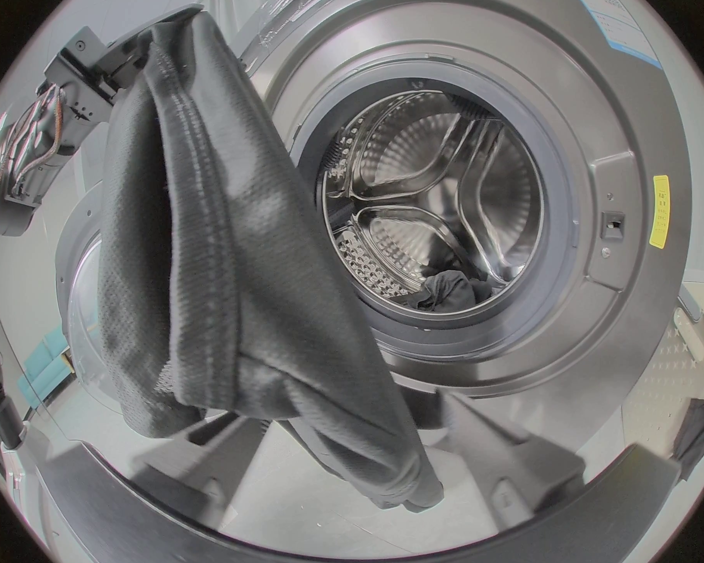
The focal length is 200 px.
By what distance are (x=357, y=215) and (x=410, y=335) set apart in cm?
39.1

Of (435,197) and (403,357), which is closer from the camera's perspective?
(403,357)

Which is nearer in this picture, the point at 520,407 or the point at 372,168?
the point at 520,407

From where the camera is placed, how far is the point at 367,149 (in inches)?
17.40

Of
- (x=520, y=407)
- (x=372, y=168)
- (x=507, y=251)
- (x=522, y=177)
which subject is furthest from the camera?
(x=372, y=168)

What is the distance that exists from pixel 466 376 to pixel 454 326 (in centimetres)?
7.2

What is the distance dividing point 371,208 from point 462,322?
378 millimetres

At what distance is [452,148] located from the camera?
336 millimetres

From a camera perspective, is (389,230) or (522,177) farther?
(389,230)

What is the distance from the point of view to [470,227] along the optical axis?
0.387 m

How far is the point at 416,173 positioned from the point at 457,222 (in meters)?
0.141

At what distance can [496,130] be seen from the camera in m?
0.279

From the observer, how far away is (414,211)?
44.8 centimetres

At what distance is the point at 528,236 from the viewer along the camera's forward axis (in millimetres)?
340

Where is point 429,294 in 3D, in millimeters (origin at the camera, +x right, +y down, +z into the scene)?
(142, 24, 355)

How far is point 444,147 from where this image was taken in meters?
0.345

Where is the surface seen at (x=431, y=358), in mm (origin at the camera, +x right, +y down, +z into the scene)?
(102, 99, 238)

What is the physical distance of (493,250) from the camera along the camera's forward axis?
38.7cm

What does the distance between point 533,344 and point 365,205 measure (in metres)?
0.479

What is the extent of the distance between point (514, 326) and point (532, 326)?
0.018 m

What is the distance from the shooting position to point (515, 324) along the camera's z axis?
0.158m

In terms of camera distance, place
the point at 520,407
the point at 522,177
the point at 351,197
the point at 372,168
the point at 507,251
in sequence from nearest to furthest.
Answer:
the point at 520,407, the point at 522,177, the point at 507,251, the point at 372,168, the point at 351,197

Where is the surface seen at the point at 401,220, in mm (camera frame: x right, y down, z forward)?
(124, -154, 493)
